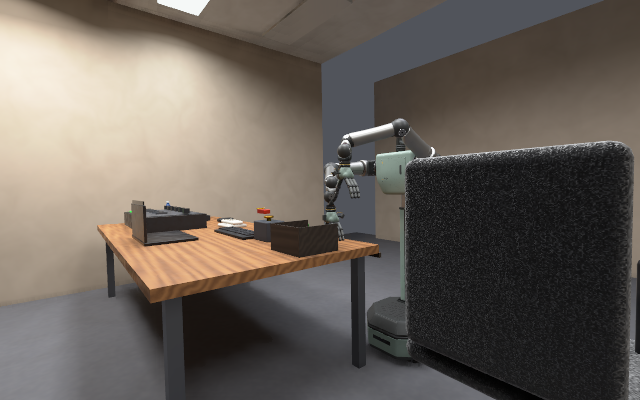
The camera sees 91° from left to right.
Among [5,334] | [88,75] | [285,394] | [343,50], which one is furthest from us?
[343,50]

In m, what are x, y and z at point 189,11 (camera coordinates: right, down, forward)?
(-1.521, -2.197, 3.647)

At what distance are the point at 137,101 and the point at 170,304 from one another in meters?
3.314

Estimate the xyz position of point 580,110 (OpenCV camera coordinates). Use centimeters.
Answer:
(320.5, -110.1, 385.0)

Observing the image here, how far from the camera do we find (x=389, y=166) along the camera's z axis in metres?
2.030

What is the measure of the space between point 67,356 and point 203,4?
11.670 ft

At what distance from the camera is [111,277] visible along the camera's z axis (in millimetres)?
3199

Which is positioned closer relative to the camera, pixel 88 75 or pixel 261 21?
pixel 88 75

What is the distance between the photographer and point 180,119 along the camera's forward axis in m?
3.975

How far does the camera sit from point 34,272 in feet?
10.316

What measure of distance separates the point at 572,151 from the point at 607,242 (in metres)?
0.206

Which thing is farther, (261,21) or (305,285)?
(261,21)

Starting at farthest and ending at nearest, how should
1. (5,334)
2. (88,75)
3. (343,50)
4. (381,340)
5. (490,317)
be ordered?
(343,50)
(88,75)
(5,334)
(381,340)
(490,317)

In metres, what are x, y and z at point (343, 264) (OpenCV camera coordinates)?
(0.329, 0.902, 4.374)

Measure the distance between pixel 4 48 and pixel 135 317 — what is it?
284.6cm

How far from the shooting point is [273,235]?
68.66 inches

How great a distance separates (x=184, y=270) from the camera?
1355 mm

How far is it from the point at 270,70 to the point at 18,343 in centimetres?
416.5

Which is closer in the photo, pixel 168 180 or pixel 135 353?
pixel 135 353

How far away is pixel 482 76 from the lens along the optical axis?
473.3cm

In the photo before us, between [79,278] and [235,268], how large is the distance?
9.959ft

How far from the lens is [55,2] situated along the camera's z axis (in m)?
3.200

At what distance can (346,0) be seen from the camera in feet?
11.441
